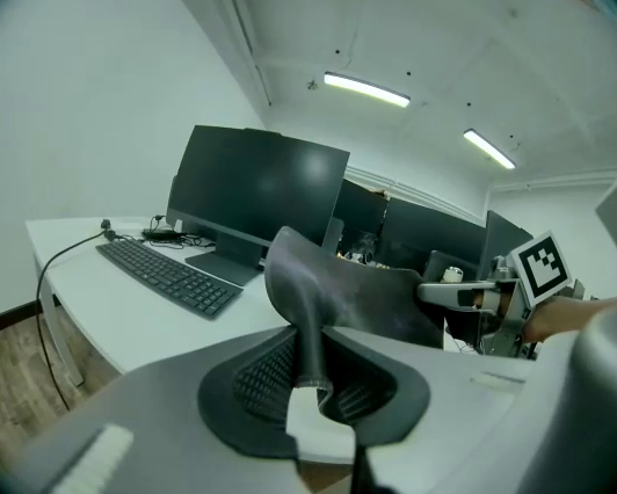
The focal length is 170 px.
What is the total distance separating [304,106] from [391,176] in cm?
234.1

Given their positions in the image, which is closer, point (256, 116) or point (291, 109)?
point (256, 116)

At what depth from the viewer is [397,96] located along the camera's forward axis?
1.71m

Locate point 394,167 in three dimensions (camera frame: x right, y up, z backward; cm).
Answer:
(167.4, 153.0, -299.1)

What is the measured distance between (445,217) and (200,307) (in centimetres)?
108.9

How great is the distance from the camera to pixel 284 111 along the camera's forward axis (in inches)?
122.68

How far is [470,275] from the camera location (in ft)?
2.01

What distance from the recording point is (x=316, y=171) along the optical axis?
451 millimetres

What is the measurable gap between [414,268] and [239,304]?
2.798 ft

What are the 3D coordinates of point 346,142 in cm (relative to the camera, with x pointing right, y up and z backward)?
(73.7, 204.5, -304.1)

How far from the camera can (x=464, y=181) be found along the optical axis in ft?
9.38

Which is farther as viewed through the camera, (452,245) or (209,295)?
(452,245)

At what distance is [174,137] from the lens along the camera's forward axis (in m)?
1.27

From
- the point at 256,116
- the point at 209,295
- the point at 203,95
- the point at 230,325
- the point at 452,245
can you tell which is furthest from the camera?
the point at 256,116

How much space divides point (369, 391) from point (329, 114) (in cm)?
408.5

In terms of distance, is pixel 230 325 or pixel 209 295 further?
pixel 209 295

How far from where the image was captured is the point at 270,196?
46.6 cm

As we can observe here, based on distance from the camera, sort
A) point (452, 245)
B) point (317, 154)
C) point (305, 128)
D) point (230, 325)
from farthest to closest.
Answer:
point (305, 128) > point (452, 245) > point (317, 154) > point (230, 325)

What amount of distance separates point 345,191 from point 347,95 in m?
3.05

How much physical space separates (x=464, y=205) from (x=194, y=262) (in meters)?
4.45

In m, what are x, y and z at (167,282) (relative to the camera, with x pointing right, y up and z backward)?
(-0.298, -0.077, -0.309)

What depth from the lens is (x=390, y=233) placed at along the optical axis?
87.7 centimetres

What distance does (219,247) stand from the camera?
1.869 ft
